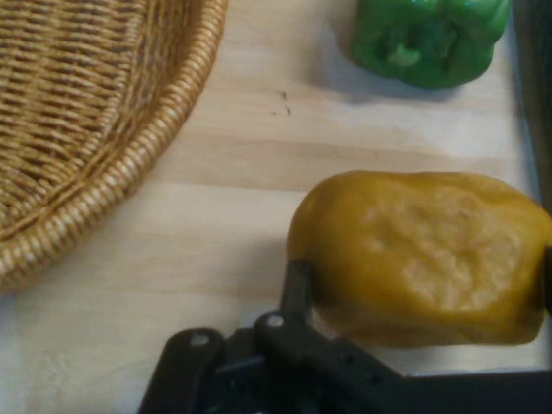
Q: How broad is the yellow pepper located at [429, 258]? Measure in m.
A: 0.050
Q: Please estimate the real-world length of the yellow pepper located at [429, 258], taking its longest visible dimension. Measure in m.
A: 0.074
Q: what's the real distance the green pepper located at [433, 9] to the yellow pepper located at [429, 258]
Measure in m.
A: 0.128
